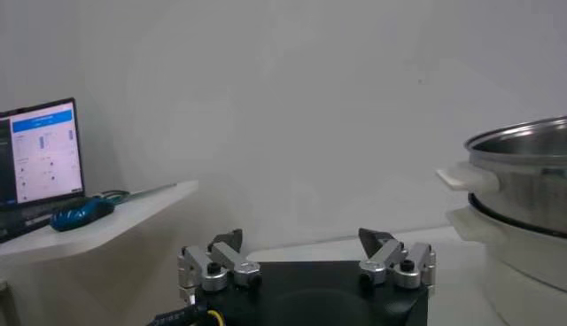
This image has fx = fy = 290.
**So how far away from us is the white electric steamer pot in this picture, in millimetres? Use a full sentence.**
The distance between the lens and the white electric steamer pot is 278 millimetres.

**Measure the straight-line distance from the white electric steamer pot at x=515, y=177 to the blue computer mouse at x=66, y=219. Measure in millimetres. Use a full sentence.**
A straight line from the white electric steamer pot at x=515, y=177 to the blue computer mouse at x=66, y=219 would be 550 millimetres long.

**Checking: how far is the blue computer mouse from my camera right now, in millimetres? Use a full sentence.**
The distance from the camera to the blue computer mouse is 406 millimetres.

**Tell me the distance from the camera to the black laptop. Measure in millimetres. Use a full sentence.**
The range from the camera to the black laptop is 689 millimetres.

